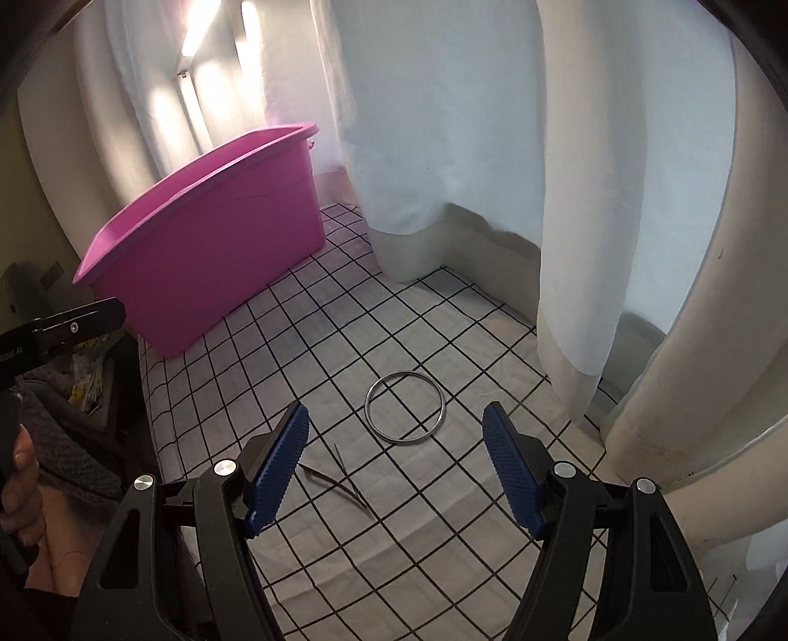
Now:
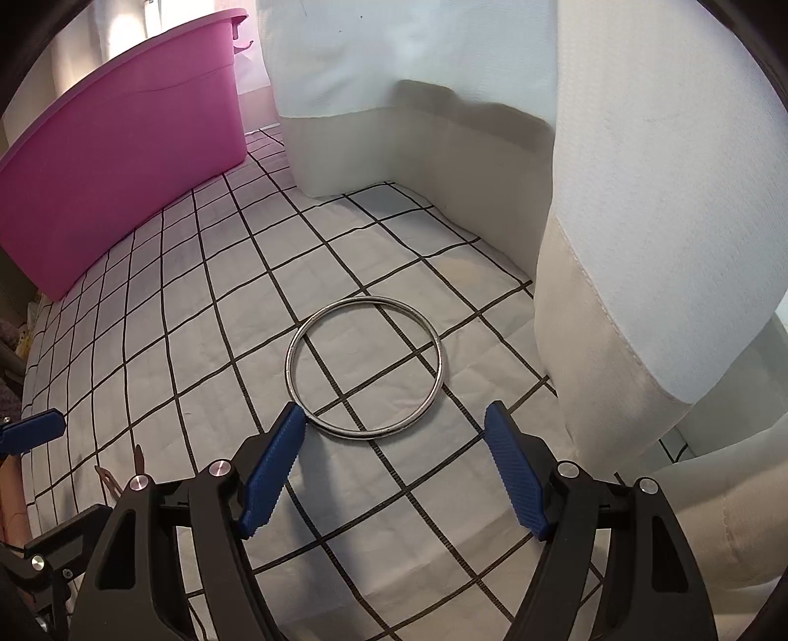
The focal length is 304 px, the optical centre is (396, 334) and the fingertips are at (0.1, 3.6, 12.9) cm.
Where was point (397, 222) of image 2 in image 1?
[457, 299]
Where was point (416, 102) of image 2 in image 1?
[460, 219]
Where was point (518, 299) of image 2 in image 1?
[529, 338]
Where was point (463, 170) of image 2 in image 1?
[492, 265]
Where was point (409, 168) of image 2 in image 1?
[457, 259]
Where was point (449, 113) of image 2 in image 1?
[483, 231]
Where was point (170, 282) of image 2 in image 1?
[314, 344]
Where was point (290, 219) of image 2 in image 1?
[390, 299]
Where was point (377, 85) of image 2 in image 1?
[435, 208]
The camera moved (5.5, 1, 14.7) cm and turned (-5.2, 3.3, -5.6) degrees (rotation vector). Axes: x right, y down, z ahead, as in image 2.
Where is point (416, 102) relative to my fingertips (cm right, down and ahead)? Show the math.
Match in image 1: (460, 219)
Lens distortion: too large to triangulate
Estimated depth ≈ 16.8 cm
Right of the camera ≈ 1.4 cm
Down from the camera ≈ -16.4 cm
From the fingertips = (right, down, depth) - fingertips = (1.4, -16.4, 16.8) - (0.1, 3.6, 12.9) = (1.3, -20.0, 3.9) cm
Would closing now pinch that exact spot? no
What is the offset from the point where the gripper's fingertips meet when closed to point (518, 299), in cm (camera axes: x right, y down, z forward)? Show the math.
Match in image 1: (529, 338)
Lens distortion: too large to triangulate
Estimated depth ≈ 15.8 cm
Right of the camera ≈ 6.8 cm
Down from the camera ≈ -2.0 cm
From the fingertips = (right, down, depth) - fingertips = (6.8, -2.0, 15.8) - (0.1, 3.6, 12.9) = (6.7, -5.6, 2.9) cm
Would closing now pinch that exact spot? no
